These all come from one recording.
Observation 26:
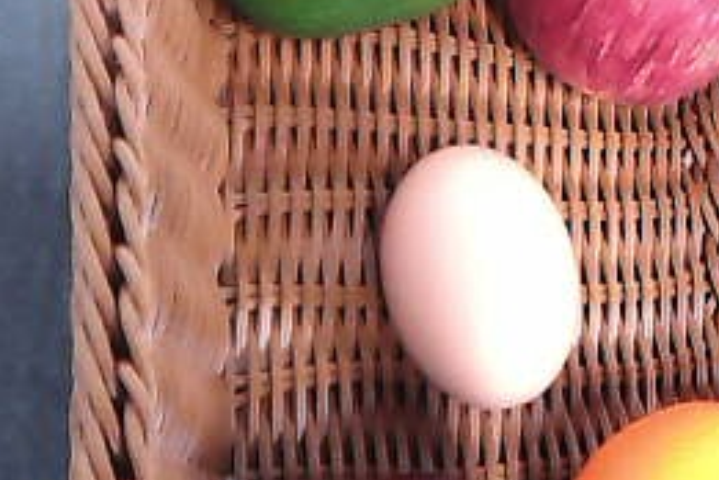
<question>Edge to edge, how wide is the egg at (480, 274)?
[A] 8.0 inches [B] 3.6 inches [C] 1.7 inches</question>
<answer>C</answer>
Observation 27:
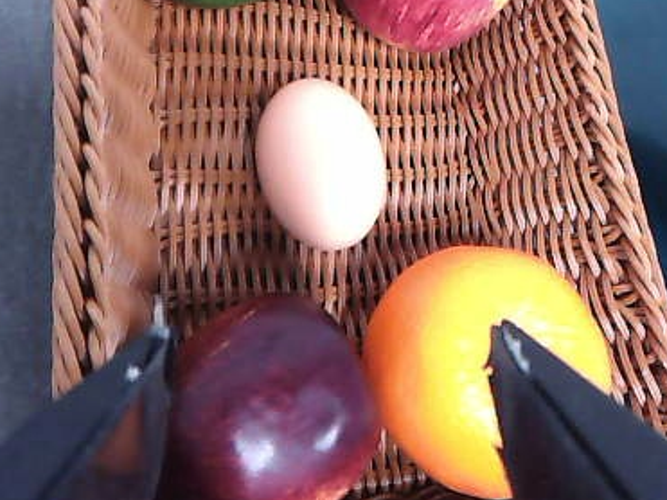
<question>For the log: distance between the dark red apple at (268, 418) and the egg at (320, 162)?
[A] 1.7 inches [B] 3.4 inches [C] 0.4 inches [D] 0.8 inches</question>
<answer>B</answer>
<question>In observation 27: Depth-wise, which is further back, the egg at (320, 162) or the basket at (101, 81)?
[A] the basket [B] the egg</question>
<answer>B</answer>
